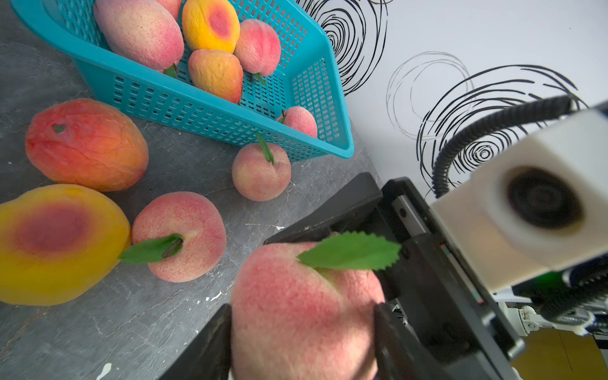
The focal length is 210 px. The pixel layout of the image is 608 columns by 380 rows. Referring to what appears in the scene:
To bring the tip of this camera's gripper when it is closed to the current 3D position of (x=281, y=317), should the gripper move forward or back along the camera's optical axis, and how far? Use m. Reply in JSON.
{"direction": "back", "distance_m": 0.018}

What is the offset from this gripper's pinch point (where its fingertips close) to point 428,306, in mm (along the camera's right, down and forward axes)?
(69, 8, 20)

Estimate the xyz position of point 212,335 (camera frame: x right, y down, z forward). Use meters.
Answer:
(-0.031, 0.047, 0.074)

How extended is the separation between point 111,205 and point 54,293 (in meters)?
0.060

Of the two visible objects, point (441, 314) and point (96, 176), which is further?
point (96, 176)

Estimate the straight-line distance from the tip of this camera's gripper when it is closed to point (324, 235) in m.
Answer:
0.043

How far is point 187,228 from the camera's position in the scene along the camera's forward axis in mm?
185

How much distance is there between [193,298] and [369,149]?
61.4cm

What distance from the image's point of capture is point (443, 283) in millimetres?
105

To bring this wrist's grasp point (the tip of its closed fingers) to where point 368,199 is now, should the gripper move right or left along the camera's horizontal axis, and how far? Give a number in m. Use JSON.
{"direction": "right", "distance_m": 0.039}

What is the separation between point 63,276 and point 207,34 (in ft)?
0.921

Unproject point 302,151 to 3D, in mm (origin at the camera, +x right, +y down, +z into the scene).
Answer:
(0, -60, 338)

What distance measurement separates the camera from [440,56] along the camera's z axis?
510mm

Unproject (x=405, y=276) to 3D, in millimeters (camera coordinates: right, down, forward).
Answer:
(62, 47, 128)

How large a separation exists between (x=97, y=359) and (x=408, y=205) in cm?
26.6

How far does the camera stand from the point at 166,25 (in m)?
0.220

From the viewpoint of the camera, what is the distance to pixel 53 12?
144mm

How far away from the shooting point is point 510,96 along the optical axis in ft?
1.535

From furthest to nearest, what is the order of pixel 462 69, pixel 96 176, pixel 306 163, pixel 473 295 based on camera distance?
pixel 462 69 > pixel 306 163 > pixel 96 176 > pixel 473 295

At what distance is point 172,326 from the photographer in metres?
0.211

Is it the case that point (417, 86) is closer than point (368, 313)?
No

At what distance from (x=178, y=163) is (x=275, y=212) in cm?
14.8

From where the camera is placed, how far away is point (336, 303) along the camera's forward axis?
0.273ft

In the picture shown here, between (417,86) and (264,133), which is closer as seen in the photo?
(264,133)

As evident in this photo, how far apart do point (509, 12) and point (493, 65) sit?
8.7 cm

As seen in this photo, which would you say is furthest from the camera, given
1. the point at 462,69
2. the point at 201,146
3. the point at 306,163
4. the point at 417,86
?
the point at 417,86

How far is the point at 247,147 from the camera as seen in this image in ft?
0.882
